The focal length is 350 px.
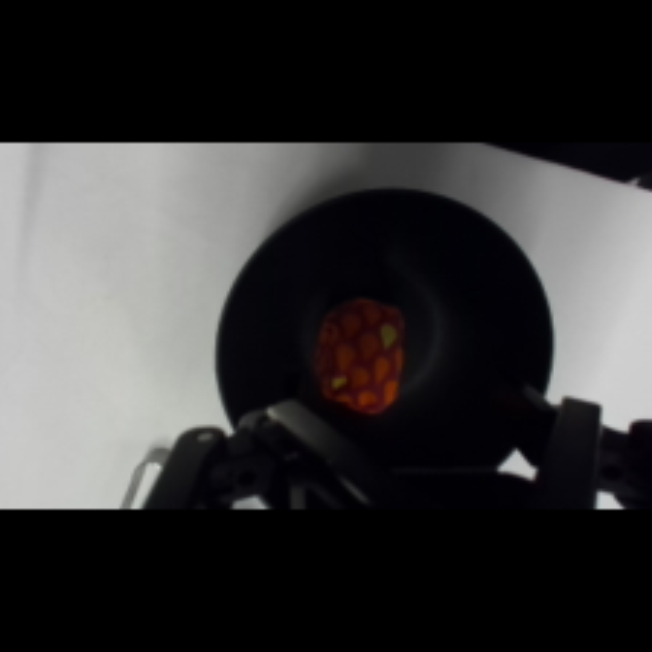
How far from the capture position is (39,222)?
214mm

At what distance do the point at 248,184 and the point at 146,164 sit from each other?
0.200 feet

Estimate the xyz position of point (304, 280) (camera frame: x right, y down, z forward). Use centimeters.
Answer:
(-1.4, -3.1, 21.8)

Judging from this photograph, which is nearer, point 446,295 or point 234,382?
point 234,382

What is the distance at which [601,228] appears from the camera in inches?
9.32

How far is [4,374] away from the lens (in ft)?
0.760

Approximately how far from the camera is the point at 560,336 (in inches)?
9.84

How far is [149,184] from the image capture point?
0.214 metres

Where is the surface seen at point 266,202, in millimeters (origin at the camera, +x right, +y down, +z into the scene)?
(-38, -80, 220)

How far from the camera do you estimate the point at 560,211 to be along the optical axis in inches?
9.16

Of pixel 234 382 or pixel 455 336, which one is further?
pixel 455 336

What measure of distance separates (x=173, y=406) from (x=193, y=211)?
0.430ft

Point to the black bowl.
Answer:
(263, 312)

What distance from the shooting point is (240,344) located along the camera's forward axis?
0.188 meters

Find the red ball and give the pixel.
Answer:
[362,356]

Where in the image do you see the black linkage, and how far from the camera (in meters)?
[292,452], 0.095 meters

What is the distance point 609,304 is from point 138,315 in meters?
0.322

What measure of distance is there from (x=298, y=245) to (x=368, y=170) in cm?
7.7

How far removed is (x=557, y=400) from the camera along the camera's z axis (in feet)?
0.851

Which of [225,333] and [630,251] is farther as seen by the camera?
[630,251]
